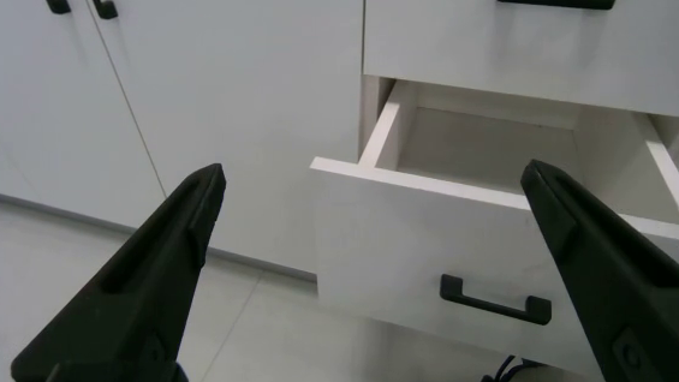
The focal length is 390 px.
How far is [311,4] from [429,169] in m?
0.294

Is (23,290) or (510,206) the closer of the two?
(510,206)

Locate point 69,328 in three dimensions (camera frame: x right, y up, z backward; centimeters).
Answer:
(-4.8, -2.5, -7.1)

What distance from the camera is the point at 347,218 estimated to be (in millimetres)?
373

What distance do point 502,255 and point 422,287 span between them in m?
0.095

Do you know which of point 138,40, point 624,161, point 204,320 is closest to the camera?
point 624,161

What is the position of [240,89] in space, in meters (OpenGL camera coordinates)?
(-0.134, 0.138, -0.544)

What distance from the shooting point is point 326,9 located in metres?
0.446

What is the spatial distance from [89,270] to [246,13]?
2.358ft

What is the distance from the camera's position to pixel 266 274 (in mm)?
852

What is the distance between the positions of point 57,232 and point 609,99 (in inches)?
44.30

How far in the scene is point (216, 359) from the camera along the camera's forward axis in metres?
0.739

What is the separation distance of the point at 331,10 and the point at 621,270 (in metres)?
0.429

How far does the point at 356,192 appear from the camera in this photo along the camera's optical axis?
1.150 ft

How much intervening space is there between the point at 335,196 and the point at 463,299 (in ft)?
0.505

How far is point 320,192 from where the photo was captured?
36.3 cm

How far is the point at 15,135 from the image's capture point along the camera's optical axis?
2.525 feet

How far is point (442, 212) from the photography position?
334 millimetres

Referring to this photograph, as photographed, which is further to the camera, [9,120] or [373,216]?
[9,120]

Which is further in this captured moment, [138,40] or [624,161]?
[138,40]

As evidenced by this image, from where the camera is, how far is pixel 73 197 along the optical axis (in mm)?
840

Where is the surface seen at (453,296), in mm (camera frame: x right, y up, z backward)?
(108, -100, -368)

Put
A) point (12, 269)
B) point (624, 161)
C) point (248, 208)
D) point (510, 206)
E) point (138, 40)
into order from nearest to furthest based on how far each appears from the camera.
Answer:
point (510, 206) < point (624, 161) < point (138, 40) < point (248, 208) < point (12, 269)
